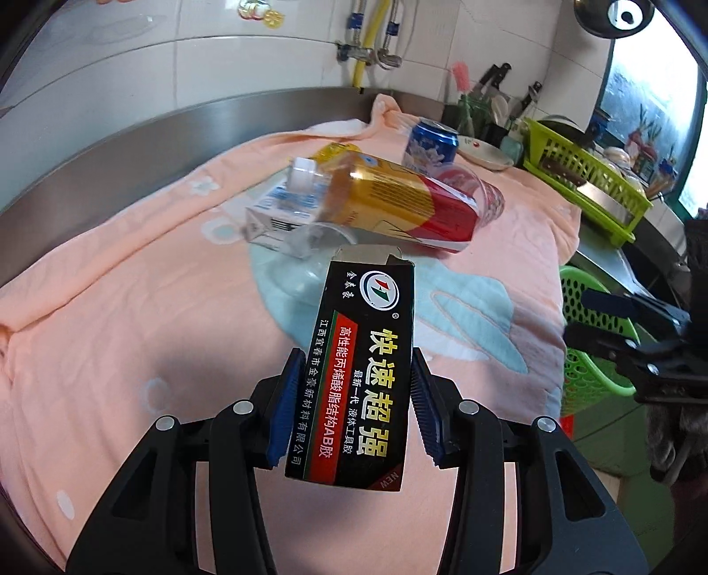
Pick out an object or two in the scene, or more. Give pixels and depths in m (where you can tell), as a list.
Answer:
- clear plastic cup (310, 248)
- small white carton (279, 212): 0.223 m
- pink towel (133, 332): 0.161 m
- black glue box (361, 367): 0.106 m

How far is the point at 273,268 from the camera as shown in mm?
234

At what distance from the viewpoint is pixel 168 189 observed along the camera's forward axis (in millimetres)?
268

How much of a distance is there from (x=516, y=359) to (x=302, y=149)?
432mm

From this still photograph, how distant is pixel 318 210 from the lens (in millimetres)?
234

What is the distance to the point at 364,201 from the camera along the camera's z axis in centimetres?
20.5

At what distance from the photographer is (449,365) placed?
0.193 metres

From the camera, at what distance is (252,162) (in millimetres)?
344

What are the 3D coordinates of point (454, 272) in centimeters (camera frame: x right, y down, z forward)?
(10.2, -1.4, 26.9)

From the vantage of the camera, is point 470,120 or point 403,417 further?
point 470,120

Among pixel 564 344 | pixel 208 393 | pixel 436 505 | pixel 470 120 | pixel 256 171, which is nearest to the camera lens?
pixel 436 505

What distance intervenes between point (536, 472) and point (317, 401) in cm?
8.0

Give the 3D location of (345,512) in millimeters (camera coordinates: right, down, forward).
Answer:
(-6, 126, 113)

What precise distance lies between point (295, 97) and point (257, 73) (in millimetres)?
93

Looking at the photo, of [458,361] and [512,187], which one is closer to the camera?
[458,361]

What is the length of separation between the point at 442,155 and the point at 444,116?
19.31 inches

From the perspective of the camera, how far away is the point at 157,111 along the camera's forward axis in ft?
0.740

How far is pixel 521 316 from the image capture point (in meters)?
0.239
